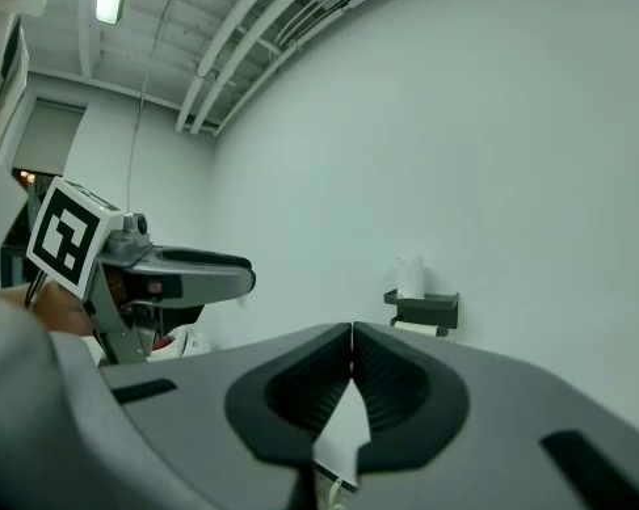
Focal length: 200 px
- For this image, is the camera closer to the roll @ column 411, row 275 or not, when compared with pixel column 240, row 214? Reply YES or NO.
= YES
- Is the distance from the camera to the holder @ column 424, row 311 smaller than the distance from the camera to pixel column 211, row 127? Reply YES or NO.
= YES
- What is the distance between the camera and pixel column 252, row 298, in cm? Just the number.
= 113.4
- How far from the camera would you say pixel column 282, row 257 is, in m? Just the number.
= 0.911
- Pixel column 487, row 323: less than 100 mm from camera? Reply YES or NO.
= NO
